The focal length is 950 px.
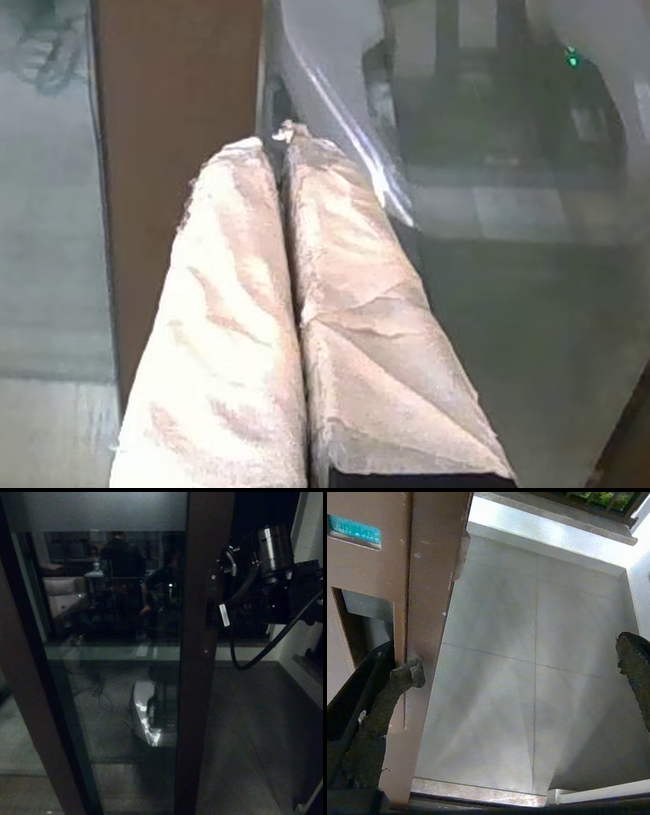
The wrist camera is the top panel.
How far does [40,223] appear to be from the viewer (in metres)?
0.61

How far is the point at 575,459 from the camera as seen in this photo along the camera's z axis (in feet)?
3.05

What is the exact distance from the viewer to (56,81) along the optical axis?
524 millimetres

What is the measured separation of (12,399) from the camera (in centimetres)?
76.1

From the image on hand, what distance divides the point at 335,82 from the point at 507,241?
19.8 centimetres

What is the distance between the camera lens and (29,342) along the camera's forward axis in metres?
0.71

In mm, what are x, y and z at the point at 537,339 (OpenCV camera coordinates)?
(164, 75, 781)

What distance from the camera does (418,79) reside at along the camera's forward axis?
1.883 ft

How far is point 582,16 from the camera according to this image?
21.84 inches

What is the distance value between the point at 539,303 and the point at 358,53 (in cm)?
28.5

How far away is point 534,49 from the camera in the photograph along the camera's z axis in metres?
0.57

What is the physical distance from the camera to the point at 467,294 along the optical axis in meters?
0.73

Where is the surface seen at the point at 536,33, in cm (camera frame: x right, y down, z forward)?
(11.8, -12.0, 56.0)

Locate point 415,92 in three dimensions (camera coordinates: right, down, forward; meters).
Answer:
(0.052, -0.091, 0.581)

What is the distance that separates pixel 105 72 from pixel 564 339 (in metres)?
0.46
